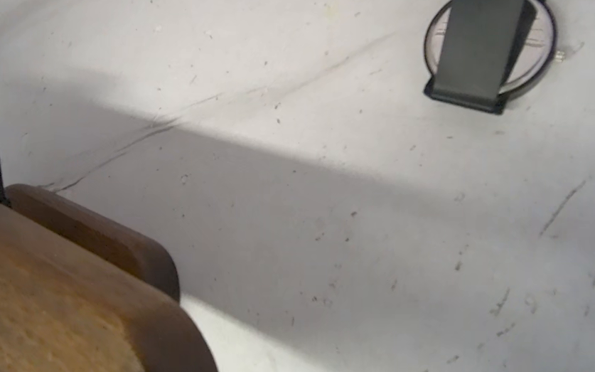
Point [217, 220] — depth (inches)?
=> approx. 8.1 in
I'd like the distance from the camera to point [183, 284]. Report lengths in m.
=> approx. 0.204 m
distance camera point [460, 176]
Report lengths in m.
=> approx. 0.175 m
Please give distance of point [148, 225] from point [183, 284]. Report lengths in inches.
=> approx. 1.3 in
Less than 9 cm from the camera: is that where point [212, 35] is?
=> no
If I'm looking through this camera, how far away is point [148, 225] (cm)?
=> approx. 21.8 cm
